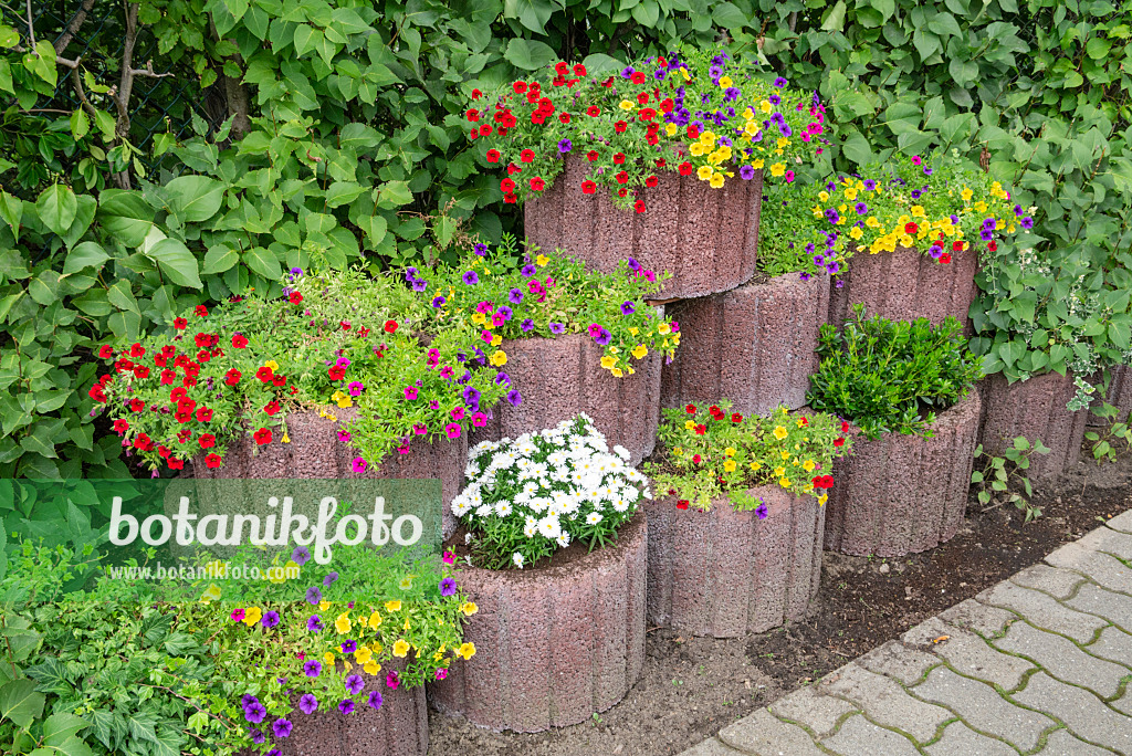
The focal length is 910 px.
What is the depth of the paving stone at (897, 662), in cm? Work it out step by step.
Endpoints: (856, 659), (939, 662)
Physical size ≈ 25.3 cm
Apparent size = √((939 - 856)² + (662 - 659)²) = 83 px
Depth = focal length · physical size / apparent size = 910 · 25.3 / 83 = 277.4 cm
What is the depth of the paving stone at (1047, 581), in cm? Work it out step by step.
Endpoints: (1010, 579), (1083, 580)
Physical size ≈ 25.5 cm
Apparent size = √((1083 - 1010)² + (580 - 579)²) = 73 px
Depth = focal length · physical size / apparent size = 910 · 25.5 / 73 = 317.9 cm
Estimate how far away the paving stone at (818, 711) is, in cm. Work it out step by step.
Endpoints: (770, 707), (856, 710)
Physical size ≈ 24.3 cm
Apparent size = √((856 - 770)² + (710 - 707)²) = 86 px
Depth = focal length · physical size / apparent size = 910 · 24.3 / 86 = 257.1 cm
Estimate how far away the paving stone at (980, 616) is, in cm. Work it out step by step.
Endpoints: (943, 611), (1002, 631)
Physical size ≈ 20.2 cm
Apparent size = √((1002 - 943)² + (631 - 611)²) = 62 px
Depth = focal length · physical size / apparent size = 910 · 20.2 / 62 = 296.5 cm
